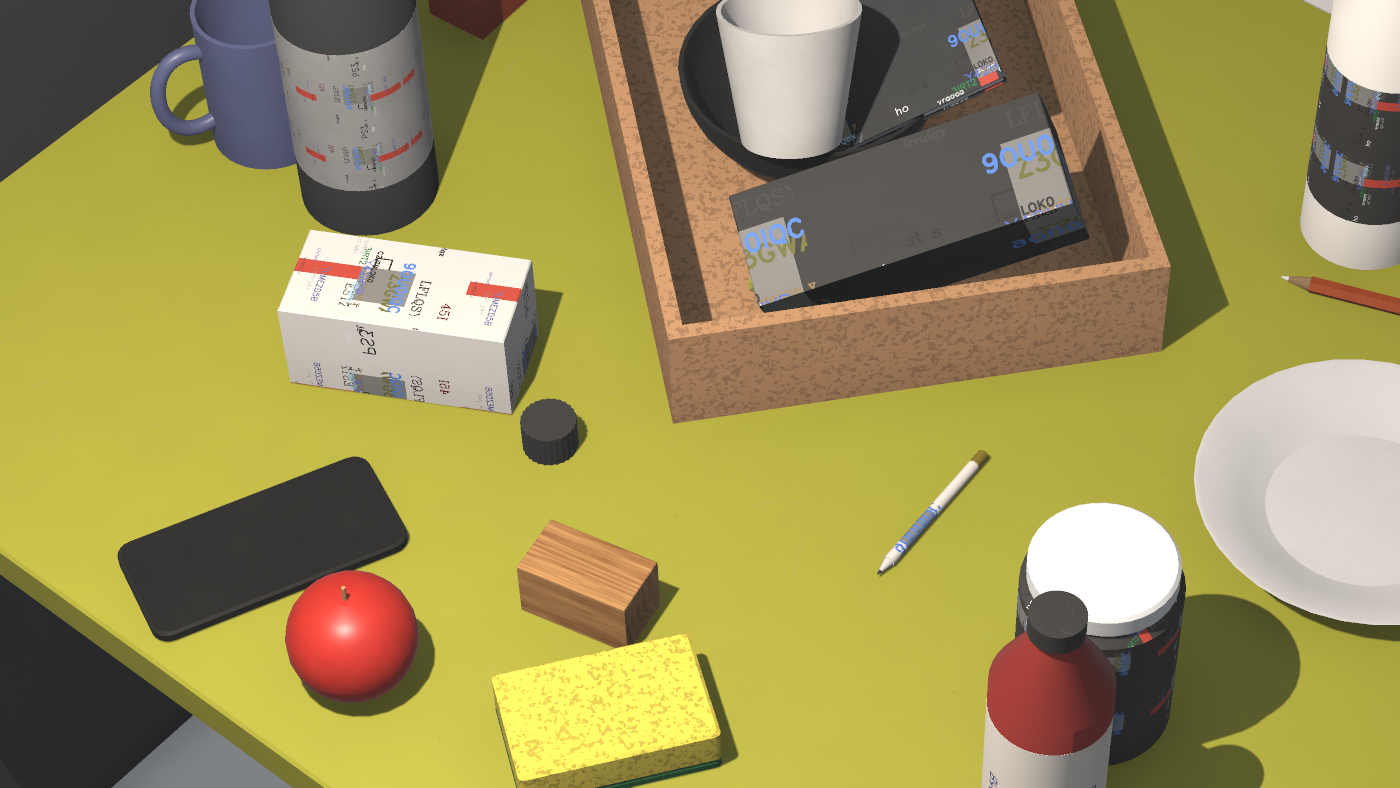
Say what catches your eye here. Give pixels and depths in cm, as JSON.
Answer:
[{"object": "box", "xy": [912, 211], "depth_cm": 195.4}, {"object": "cup", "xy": [789, 71], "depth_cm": 199.1}]

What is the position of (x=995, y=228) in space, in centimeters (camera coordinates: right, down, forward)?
(17.2, -9.6, 193.8)

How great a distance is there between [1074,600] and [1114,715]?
0.140 m

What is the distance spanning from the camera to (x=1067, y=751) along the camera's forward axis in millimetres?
1686

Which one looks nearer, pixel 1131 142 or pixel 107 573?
pixel 107 573

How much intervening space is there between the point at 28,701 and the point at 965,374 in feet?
2.949

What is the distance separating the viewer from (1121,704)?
176.7cm

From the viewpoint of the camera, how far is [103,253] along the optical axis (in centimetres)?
209.5

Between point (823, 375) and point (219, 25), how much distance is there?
46.8 centimetres

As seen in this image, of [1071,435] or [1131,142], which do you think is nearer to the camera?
[1071,435]

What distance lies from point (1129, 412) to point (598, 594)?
0.353 m

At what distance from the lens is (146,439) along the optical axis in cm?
199.2

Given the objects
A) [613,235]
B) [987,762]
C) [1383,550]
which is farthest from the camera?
[613,235]

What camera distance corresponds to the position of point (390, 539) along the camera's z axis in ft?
6.316

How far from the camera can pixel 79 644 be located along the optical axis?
8.396 ft

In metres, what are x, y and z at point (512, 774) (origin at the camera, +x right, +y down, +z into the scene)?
(-0.103, 0.209, 1.824)

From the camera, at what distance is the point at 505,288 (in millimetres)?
1974

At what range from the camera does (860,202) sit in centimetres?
196.4
